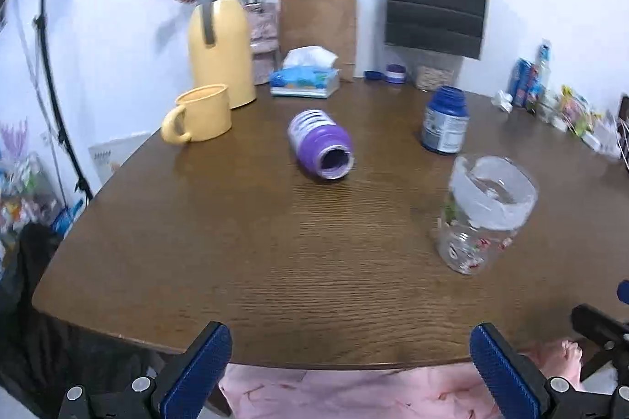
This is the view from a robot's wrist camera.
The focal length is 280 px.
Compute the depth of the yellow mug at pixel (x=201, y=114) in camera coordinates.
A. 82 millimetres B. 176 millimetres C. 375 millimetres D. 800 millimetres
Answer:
C.
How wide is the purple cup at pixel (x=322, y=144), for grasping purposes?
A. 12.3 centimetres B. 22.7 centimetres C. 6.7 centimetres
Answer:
C.
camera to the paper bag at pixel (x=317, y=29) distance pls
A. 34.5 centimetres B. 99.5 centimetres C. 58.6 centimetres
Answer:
C.
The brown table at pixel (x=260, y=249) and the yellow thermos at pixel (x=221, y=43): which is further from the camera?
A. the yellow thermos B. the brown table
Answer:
A.
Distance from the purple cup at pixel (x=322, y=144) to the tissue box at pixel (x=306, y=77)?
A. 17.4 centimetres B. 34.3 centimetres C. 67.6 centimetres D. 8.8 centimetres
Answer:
B.
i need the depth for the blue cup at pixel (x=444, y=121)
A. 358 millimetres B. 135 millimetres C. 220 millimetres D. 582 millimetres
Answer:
A.
